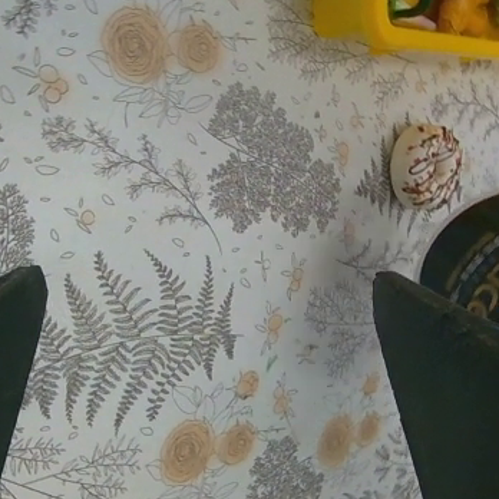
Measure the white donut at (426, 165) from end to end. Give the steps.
Physical size ≈ 6.4 cm
Edge pixels: (420, 209), (430, 125)
Size in pixels = sqrt((430 - 420)^2 + (209 - 125)^2) = 85 px
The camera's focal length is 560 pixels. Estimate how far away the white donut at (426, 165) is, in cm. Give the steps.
Distance = focal length * physical size / size in pixels = 560 * 6.4 / 85 = 42.2 cm
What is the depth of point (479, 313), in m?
0.31
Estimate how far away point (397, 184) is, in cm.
42.8
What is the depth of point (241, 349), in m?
0.36
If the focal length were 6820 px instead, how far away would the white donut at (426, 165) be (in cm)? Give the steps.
Distance = focal length * physical size / size in pixels = 6820 * 6.4 / 85 = 513.5 cm
